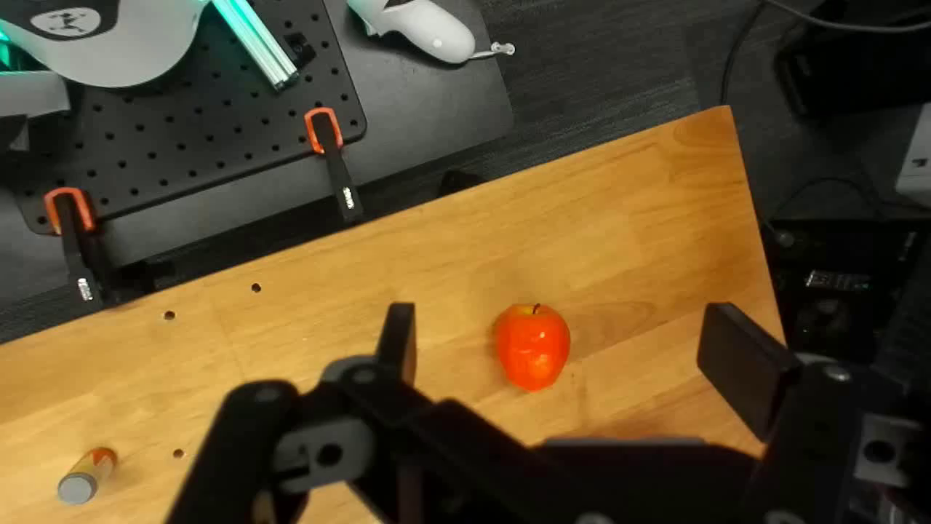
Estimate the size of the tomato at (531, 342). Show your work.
Physical span ~ 8.7 cm
Edges: (531, 304), (531, 391)
Span in pixels = 391 - 304 = 87 px
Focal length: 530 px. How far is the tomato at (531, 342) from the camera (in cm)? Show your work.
Depth = focal length * physical span / span in pixels = 530 * 8.7 / 87 = 53.0 cm
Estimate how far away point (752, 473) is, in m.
0.085
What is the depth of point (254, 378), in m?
0.517
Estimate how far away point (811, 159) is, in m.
1.552
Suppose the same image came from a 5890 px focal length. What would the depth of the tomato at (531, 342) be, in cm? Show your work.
Depth = focal length * physical span / span in pixels = 5890 * 8.7 / 87 = 589.0 cm
